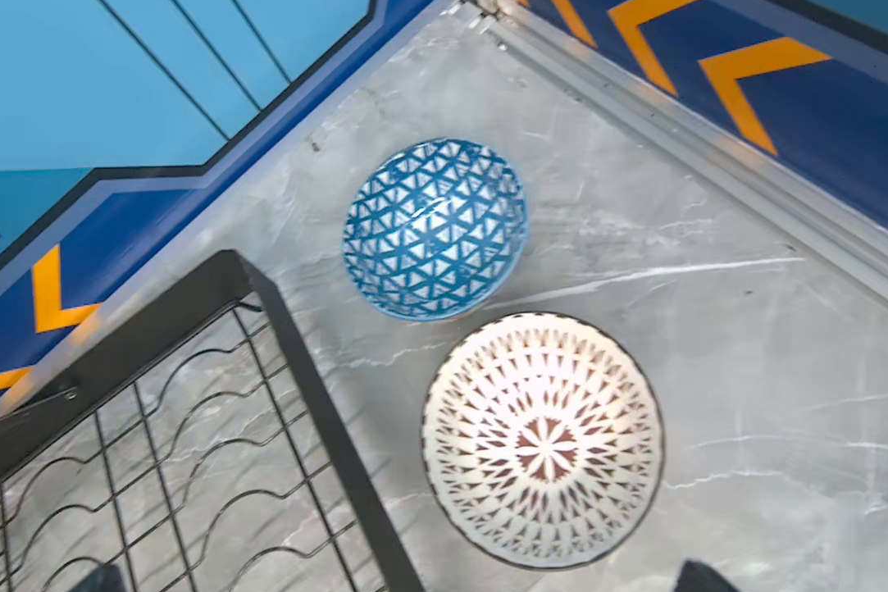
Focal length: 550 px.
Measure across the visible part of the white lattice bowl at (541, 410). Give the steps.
Actual size ≈ 11.5 cm
Edges: (422, 440), (662, 440)
Size in the image = 662 − 422 = 240 px
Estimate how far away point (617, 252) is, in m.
0.347
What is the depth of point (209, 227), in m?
0.479
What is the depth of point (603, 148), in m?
0.378
